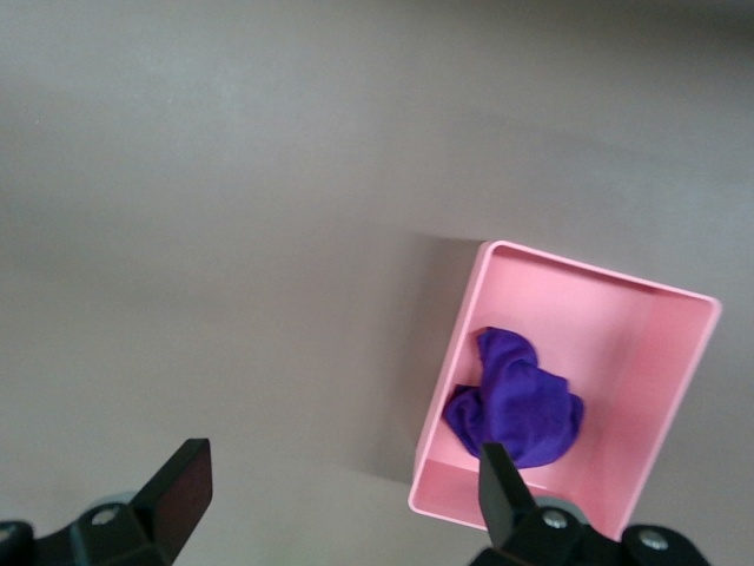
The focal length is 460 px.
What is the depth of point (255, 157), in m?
0.547
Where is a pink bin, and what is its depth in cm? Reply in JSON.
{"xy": [624, 336], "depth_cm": 56.8}
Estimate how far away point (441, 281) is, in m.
0.566
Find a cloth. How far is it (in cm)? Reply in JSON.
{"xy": [522, 407], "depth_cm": 53.4}
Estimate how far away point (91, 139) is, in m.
0.554
